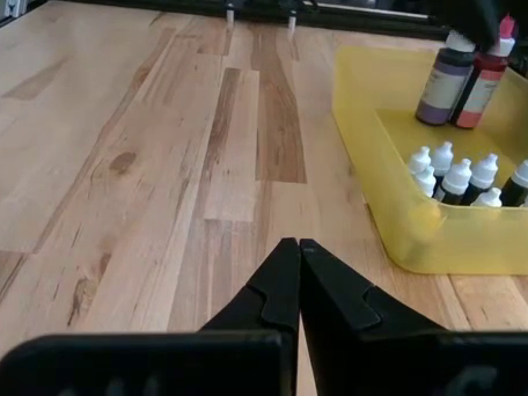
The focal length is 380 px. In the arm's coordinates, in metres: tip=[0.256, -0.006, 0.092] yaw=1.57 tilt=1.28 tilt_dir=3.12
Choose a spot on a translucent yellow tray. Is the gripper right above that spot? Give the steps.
Translucent yellow tray: pixel (442, 239)
Where the gripper would land: below the image
Gap right in the image ≈ 0.105 m
Gap up in the image ≈ 0.086 m
Image right, in the arm's axes = (cos(yaw), sin(yaw)) = (cos(1.57), sin(1.57)) = (0.001, 1.000)
Image up, in the arm's axes = (-sin(yaw), cos(yaw)) = (-1.000, 0.001)
Move = gap right × image right + gap up × image up = 0.105 × (0.001, 1.000) + 0.086 × (-1.000, 0.001) = (-0.086, 0.105) m
Target = tip + move = (0.256, -0.006) + (-0.086, 0.105) = (0.170, 0.099) m
Length of the move = √((-0.086)² + 0.105²) = 0.136 m
Lined up (within 0.02 m)? 0.136 ≥ 0.02, so no
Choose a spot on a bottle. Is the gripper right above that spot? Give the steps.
Bottle: pixel (456, 56)
Where the gripper would land: below the image
Gap right in the image ≈ 0.183 m
Gap up in the image ≈ 0.297 m
Image right, in the arm's axes = (cos(yaw), sin(yaw)) = (cos(1.57), sin(1.57)) = (0.001, 1.000)
Image up, in the arm's axes = (-sin(yaw), cos(yaw)) = (-1.000, 0.001)
Move = gap right × image right + gap up × image up = 0.183 × (0.001, 1.000) + 0.297 × (-1.000, 0.001) = (-0.297, 0.183) m
Target = tip + move = (0.256, -0.006) + (-0.297, 0.183) = (-0.041, 0.177) m
Length of the move = √((-0.297)² + 0.183²) = 0.349 m
Lined up (within 0.02 m)? 0.349 ≥ 0.02, so no
